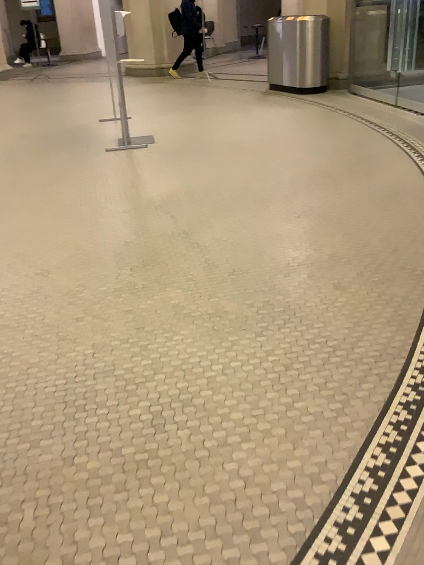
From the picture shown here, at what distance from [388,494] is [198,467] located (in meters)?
0.58

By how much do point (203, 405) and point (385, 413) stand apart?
647mm

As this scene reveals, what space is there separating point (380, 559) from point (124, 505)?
729 mm

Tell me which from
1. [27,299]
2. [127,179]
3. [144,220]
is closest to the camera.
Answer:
[27,299]

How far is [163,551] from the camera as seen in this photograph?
5.12ft

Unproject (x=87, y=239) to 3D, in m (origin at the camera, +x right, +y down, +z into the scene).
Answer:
(-0.83, -0.28, 3.79)

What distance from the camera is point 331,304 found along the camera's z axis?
2781 mm

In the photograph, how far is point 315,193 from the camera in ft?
14.2

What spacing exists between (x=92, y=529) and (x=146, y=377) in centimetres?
76

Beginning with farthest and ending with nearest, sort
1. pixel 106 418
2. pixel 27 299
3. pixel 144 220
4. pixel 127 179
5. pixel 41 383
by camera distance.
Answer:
1. pixel 127 179
2. pixel 144 220
3. pixel 27 299
4. pixel 41 383
5. pixel 106 418

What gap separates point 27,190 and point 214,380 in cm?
326

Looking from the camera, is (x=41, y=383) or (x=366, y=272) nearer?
(x=41, y=383)

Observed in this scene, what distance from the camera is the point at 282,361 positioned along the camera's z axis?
2.37 meters

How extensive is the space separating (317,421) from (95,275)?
1699 millimetres

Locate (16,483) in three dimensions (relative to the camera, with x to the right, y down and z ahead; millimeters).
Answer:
(-623, 642, 1810)

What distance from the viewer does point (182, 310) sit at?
2822mm

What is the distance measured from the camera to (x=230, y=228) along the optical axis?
379 cm

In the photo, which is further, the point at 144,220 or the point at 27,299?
the point at 144,220

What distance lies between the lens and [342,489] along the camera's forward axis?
1736mm

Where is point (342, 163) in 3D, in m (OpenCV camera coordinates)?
(1.11, -1.02, 4.97)

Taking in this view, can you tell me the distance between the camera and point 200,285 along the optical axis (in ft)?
10.0

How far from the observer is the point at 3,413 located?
2.15 m

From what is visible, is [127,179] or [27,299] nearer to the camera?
[27,299]
